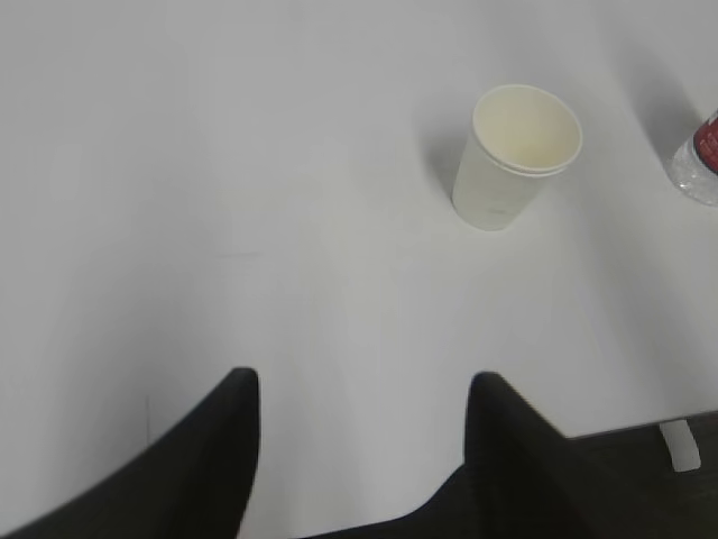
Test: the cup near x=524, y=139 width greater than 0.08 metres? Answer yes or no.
No.
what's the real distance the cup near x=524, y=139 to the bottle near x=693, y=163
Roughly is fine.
0.15 metres.
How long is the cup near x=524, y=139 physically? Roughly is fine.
0.09 metres.
